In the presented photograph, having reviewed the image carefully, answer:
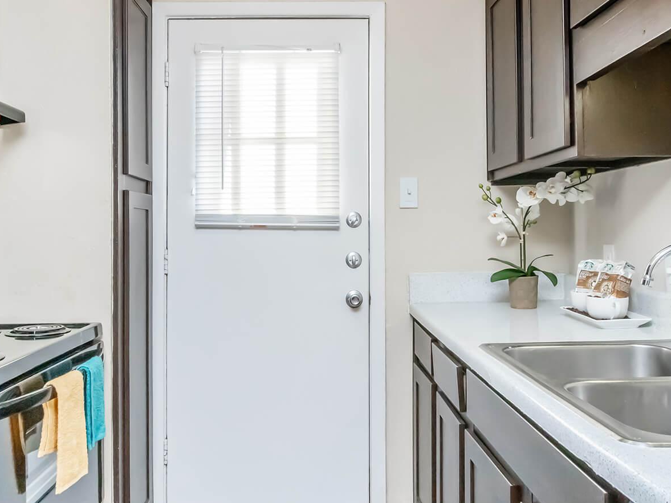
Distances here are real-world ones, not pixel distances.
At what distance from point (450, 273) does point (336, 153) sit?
0.64 metres

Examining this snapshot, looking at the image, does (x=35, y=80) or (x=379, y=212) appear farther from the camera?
(x=379, y=212)

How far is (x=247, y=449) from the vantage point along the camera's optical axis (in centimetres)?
248

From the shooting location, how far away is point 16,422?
1.34 meters

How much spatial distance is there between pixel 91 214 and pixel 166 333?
0.65 m

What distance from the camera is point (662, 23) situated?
4.51 ft

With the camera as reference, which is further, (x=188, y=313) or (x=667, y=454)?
(x=188, y=313)

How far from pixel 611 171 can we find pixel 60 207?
1.86m

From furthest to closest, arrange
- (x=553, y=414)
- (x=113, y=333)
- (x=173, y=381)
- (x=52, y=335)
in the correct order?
(x=173, y=381) → (x=113, y=333) → (x=52, y=335) → (x=553, y=414)

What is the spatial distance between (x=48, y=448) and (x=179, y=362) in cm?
98

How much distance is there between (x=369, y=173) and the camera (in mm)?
2537

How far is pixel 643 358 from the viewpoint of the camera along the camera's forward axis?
1.68 metres

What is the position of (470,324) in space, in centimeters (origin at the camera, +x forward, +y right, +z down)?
(197, 39, 22)

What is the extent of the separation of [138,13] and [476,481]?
73.6 inches

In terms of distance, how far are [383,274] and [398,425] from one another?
595 mm

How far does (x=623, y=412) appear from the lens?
138 centimetres

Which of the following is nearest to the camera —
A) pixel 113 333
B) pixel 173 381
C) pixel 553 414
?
pixel 553 414

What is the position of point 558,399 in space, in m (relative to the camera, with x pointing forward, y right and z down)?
(1.12, 0.37, 0.25)

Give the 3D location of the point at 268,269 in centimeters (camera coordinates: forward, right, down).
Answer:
(249, -26, 7)

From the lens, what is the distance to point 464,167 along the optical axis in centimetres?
259

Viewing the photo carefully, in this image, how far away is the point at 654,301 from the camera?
6.67 feet

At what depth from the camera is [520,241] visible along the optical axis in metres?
2.57

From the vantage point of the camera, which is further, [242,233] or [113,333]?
[242,233]
